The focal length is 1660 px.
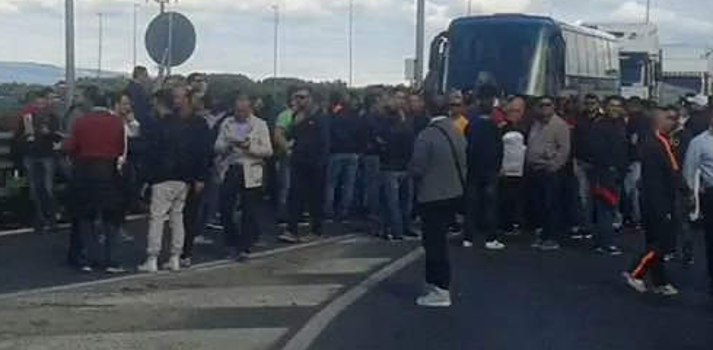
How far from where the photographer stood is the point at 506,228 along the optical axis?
21757 mm

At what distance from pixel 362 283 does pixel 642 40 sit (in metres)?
39.2

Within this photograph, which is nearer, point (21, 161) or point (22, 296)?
point (22, 296)

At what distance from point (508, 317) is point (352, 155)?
9.29 metres

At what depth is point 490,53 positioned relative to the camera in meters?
33.7

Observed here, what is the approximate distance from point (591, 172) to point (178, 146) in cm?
581

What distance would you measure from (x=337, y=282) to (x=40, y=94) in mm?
6533

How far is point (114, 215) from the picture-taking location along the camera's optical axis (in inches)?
664

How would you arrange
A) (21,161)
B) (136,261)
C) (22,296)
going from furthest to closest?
(21,161) → (136,261) → (22,296)

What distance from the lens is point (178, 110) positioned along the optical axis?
55.7 ft

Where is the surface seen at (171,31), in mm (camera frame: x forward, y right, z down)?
(22353, -2493, -1934)

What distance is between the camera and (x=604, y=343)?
12.6 meters

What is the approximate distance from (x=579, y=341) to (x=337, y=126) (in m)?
10.6

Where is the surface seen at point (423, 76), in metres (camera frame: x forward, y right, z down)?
(38.95, 1.57, -2.31)

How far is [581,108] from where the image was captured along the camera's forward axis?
73.1 feet

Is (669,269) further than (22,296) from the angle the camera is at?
Yes

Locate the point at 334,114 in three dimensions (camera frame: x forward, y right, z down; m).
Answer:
(22.91, -0.30, -0.84)

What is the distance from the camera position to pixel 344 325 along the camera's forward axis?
13.2 meters

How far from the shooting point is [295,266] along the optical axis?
17.7 metres

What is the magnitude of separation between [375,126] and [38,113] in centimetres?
426

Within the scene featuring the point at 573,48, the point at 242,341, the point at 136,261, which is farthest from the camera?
the point at 573,48

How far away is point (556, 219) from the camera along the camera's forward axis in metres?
20.7

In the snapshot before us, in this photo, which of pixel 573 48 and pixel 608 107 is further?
pixel 573 48
